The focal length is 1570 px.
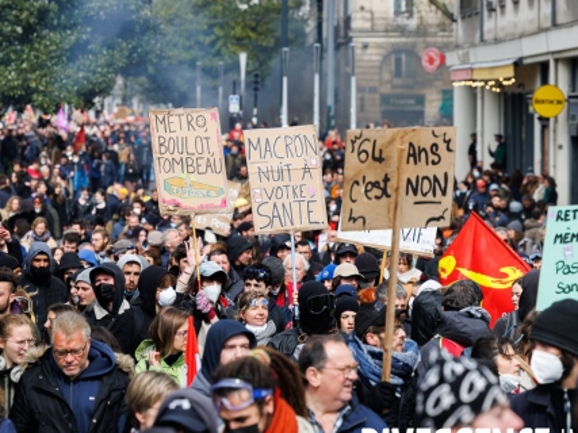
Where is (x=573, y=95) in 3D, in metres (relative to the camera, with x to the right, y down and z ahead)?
(5.24, -2.23, 28.82)

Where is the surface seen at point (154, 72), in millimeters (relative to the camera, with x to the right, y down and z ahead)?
(-3762, -4048, 44004)

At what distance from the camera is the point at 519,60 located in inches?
1329

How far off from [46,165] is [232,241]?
73.3 ft

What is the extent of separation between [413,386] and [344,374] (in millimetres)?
1063

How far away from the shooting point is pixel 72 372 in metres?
7.33

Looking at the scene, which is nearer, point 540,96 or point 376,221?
point 376,221

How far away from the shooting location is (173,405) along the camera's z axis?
4.64 metres

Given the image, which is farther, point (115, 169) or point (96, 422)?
point (115, 169)

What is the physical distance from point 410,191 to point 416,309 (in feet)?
3.64

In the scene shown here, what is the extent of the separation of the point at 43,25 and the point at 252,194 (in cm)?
2839

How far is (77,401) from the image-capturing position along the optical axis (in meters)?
7.30

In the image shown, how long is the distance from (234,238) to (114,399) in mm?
7128

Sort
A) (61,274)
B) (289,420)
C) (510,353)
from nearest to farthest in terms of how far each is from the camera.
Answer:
(289,420) → (510,353) → (61,274)

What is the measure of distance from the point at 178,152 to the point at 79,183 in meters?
24.2

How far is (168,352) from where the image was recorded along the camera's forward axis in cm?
817

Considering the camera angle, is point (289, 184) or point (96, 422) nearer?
point (96, 422)

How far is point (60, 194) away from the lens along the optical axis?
2503 centimetres

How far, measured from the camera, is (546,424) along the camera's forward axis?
19.4 feet

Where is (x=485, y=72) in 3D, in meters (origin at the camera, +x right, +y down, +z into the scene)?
(4.48, -3.29, 35.73)

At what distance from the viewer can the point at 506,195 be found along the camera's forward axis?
25.1 metres

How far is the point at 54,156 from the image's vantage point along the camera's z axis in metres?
41.8

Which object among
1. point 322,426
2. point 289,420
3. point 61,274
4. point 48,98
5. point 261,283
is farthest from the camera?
point 48,98
